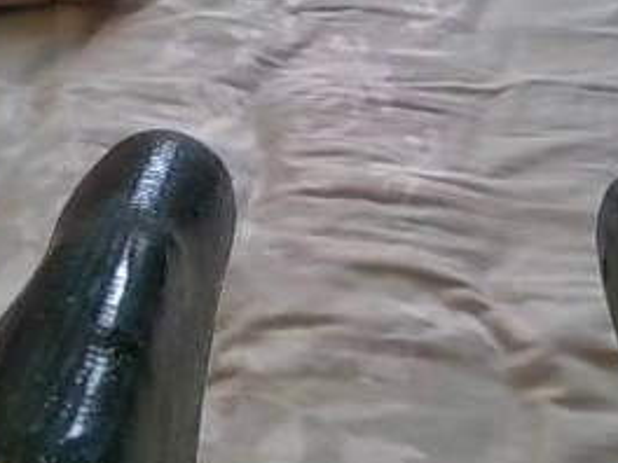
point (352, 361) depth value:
0.449 metres
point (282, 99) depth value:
0.609 metres
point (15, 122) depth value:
0.576 metres
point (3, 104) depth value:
0.589 metres
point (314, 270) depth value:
0.493 metres
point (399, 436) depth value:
0.419 metres
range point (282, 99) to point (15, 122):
0.165 metres
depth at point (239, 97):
0.609 metres
